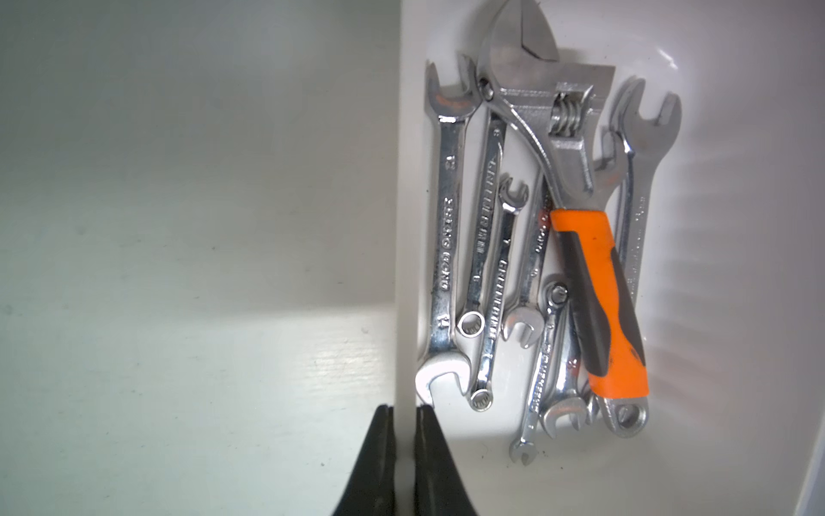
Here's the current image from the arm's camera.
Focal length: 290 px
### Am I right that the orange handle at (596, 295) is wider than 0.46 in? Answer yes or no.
Yes.

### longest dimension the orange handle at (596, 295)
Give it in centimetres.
Around 9.2 cm long.

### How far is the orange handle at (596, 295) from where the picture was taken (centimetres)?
That's 13.8 cm.

